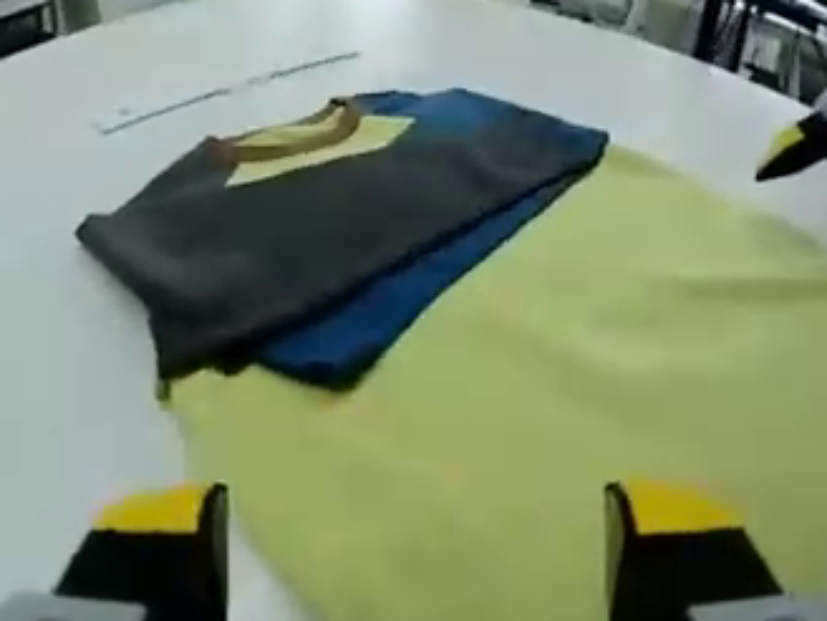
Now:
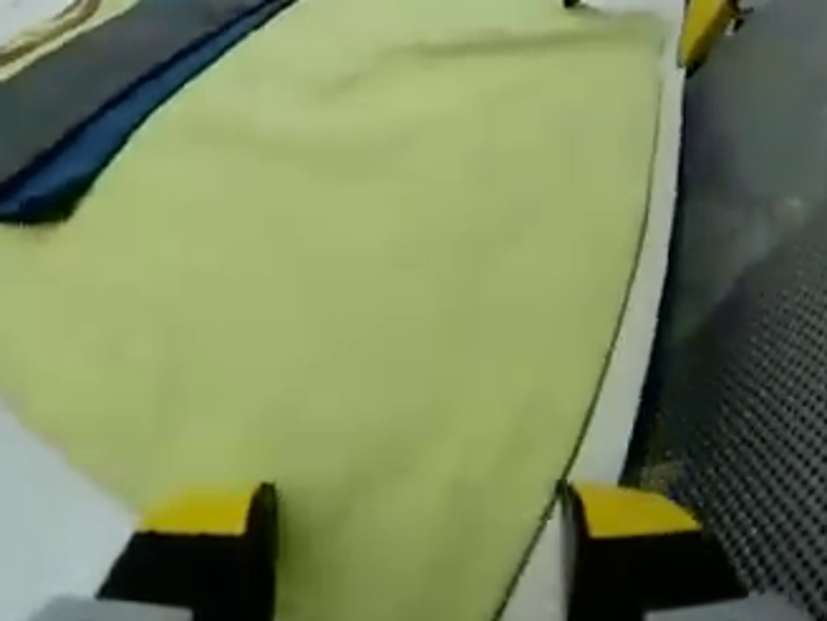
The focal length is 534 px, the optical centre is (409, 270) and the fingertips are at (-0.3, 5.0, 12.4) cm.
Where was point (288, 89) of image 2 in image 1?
[574, 308]
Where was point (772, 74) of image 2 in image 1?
out of view
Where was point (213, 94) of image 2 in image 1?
[501, 290]
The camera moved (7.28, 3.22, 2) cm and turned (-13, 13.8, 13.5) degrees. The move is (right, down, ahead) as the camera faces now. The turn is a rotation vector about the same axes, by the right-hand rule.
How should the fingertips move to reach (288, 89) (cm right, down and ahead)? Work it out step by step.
Match in image 1: (574, 308)
Lens distortion: too large to triangulate
Estimated depth ≈ 23.7 cm
Right of the camera ≈ -5.7 cm
Down from the camera ≈ -8.5 cm
Offset = (right, down, depth) − fingertips = (-5.7, -8.5, 23.7) − (-0.3, 5.0, 12.4) = (-5.4, -13.5, 11.3) cm
Between the fingers? no
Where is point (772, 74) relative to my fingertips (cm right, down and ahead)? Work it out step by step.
Match in image 1: out of view, so can't triangulate
Estimated depth ≈ 19.2 cm
Right of the camera ≈ 16.7 cm
Down from the camera ≈ -9.0 cm
Offset = (right, down, depth) − fingertips = (16.7, -9.0, 19.2) − (-0.3, 5.0, 12.4) = (17.0, -14.0, 6.8) cm
Between the fingers? no
